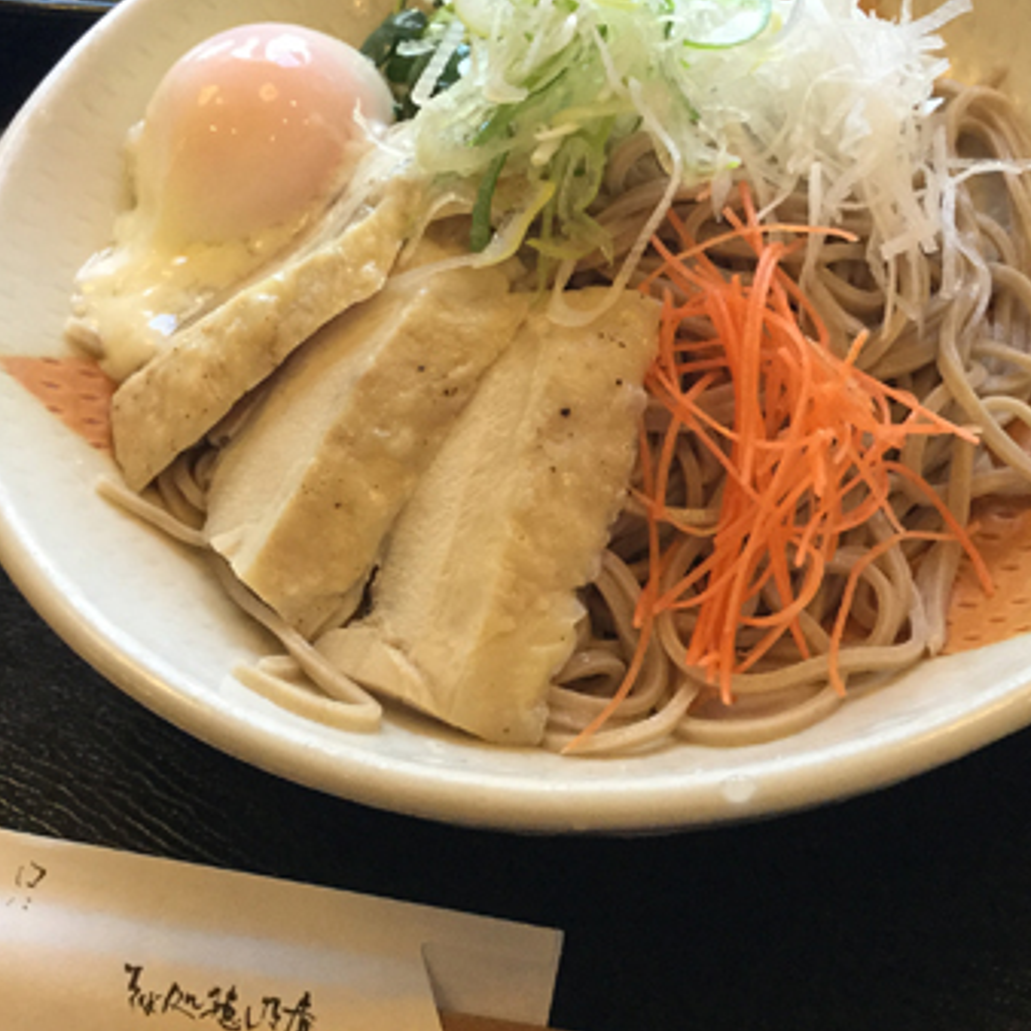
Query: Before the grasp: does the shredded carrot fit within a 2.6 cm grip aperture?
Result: no
